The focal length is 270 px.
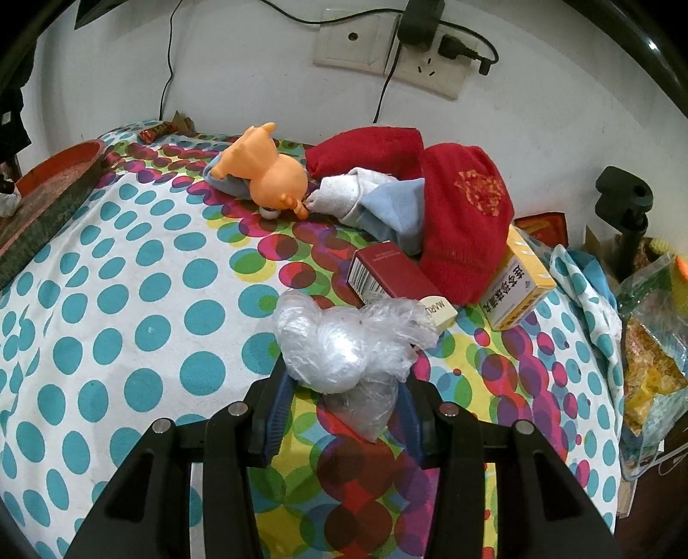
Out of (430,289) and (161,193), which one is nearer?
(430,289)

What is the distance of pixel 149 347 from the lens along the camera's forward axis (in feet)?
0.379

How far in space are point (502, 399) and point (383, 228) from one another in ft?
0.462

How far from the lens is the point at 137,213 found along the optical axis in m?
0.181

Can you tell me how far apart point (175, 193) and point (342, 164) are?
0.529 feet

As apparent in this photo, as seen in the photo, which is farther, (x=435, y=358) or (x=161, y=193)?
(x=161, y=193)

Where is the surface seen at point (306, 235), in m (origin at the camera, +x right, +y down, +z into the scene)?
(-0.027, -0.042, 0.195)

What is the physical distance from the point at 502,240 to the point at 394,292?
0.077m

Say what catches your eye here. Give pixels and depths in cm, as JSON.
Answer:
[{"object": "tabletop", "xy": [129, 280], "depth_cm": 13.8}]

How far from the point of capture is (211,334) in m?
0.130

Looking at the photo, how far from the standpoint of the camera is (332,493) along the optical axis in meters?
0.091

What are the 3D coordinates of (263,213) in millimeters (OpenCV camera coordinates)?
(-62, -61, 194)

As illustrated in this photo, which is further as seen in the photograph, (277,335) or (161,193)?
(161,193)

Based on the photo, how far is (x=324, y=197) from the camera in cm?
18.6

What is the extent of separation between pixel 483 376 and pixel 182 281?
0.200 m

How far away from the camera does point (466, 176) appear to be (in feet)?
0.431

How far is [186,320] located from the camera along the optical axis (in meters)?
0.132

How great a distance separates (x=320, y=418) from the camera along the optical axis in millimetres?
115
